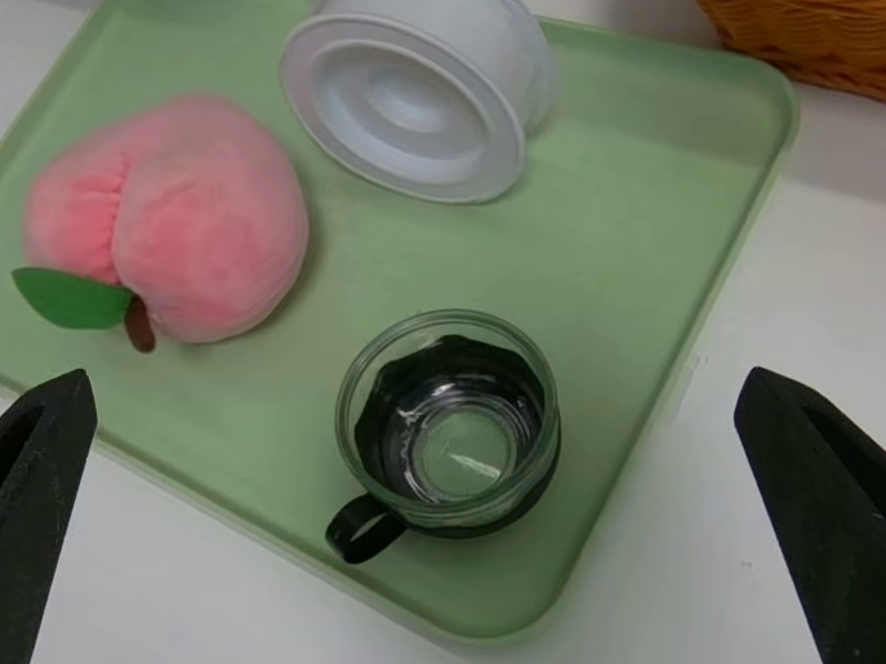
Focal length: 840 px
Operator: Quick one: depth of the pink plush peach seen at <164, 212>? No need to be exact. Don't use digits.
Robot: Twelve inches.
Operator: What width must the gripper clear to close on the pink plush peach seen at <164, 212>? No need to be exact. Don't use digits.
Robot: Four inches.
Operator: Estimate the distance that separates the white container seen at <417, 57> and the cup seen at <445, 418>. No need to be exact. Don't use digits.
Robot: Five inches.
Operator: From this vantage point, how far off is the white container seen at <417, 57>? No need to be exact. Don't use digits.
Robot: Twelve inches.
